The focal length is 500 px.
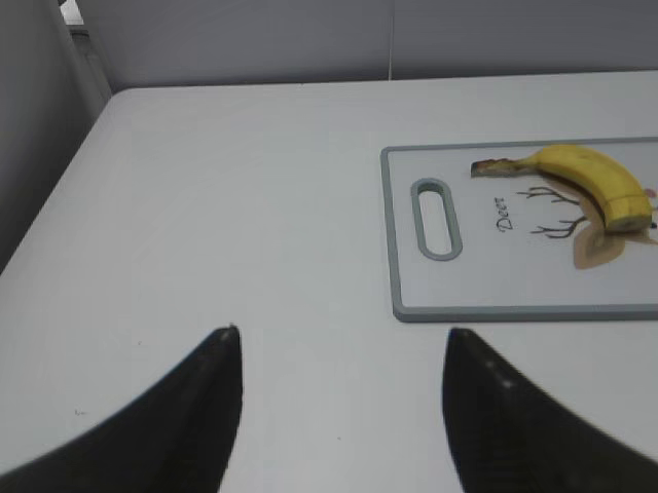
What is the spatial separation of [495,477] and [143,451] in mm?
59

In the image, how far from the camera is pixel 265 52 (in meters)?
0.689

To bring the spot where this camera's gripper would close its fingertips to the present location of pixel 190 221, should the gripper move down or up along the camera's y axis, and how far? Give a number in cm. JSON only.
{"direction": "up", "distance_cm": 4.2}

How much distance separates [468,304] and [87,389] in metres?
0.305

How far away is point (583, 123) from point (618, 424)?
36.8 cm

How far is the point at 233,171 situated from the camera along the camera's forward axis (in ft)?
1.872

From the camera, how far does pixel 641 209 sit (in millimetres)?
445

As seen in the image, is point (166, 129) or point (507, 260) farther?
point (166, 129)

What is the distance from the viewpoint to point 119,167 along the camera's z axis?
0.587 metres

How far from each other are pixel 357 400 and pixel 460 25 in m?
0.503

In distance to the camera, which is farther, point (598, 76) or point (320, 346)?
point (598, 76)

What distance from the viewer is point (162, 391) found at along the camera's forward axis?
8.7 centimetres

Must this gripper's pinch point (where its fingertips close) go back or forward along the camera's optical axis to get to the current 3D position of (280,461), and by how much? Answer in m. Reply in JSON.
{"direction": "forward", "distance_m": 0.221}

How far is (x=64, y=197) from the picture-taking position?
55.6 centimetres

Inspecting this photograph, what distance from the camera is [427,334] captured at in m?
0.406

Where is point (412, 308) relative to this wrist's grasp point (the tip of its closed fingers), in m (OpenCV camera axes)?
(0.064, 0.031, 0.293)

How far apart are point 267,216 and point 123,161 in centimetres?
20.7

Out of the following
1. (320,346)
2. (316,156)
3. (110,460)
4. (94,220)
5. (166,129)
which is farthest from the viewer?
(166,129)

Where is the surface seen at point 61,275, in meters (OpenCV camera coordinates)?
(-0.252, 0.042, 0.474)

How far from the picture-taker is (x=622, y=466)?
0.221 ft

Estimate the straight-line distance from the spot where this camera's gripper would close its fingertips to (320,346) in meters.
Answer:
0.289

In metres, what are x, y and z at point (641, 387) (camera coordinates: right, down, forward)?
(0.221, 0.112, 0.364)

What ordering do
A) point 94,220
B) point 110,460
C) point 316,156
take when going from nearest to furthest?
point 110,460 < point 94,220 < point 316,156

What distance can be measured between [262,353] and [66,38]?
0.547 meters

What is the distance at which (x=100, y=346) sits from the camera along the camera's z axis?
1.361ft

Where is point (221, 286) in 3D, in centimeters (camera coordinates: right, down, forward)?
(-9.9, 4.9, 45.3)

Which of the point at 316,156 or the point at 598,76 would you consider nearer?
the point at 316,156
